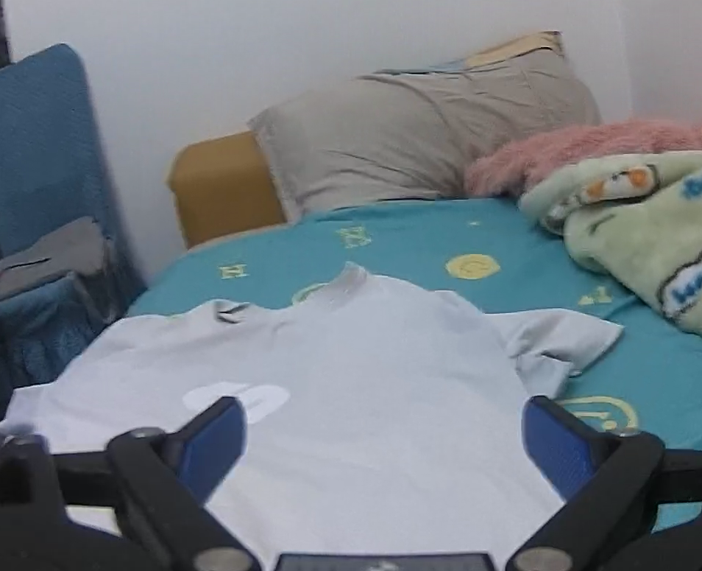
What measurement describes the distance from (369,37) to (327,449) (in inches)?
39.18

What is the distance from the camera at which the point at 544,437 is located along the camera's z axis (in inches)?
4.43

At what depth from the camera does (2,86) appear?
1132 mm

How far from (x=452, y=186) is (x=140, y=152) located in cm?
75.6

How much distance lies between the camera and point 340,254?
814 millimetres

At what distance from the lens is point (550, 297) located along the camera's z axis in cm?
58.3

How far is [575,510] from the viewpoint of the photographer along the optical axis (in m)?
0.066

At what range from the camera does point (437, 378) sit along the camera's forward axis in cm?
43.8

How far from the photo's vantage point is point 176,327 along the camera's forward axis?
0.609 m

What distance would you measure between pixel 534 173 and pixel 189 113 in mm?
807

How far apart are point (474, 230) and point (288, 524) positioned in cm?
60.5

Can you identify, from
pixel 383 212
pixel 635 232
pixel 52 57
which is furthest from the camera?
pixel 52 57

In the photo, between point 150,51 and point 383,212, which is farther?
point 150,51

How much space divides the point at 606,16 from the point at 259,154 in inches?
34.39

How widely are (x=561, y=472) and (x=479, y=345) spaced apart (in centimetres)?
36.5

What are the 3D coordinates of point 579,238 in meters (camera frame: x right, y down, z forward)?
(0.271, -0.056, 0.610)

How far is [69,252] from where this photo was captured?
108.7cm

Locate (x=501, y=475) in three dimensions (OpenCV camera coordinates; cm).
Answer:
(9.6, 12.3, 33.0)

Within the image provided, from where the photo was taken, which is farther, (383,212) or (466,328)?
(383,212)

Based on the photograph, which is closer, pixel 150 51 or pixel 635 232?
pixel 635 232

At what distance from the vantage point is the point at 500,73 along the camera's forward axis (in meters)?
1.014

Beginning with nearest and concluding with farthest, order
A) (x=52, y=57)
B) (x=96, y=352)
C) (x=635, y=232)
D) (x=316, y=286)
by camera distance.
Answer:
(x=635, y=232) < (x=96, y=352) < (x=316, y=286) < (x=52, y=57)

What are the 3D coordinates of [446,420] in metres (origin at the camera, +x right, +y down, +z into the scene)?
(0.069, 0.099, 0.389)
